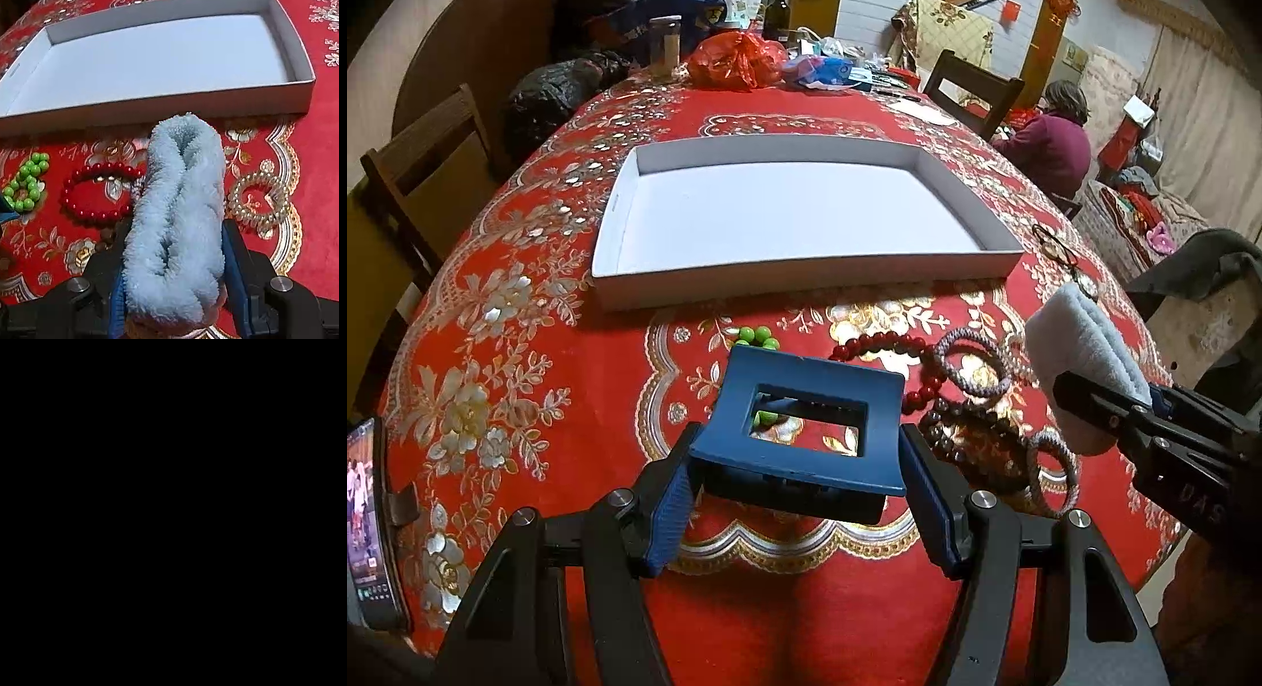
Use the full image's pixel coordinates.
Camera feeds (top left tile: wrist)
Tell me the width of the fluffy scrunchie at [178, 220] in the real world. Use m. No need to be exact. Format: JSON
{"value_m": 0.03}
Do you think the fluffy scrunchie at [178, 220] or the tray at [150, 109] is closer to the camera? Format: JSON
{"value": "fluffy scrunchie"}
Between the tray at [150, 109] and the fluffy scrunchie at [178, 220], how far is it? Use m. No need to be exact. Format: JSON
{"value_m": 0.16}
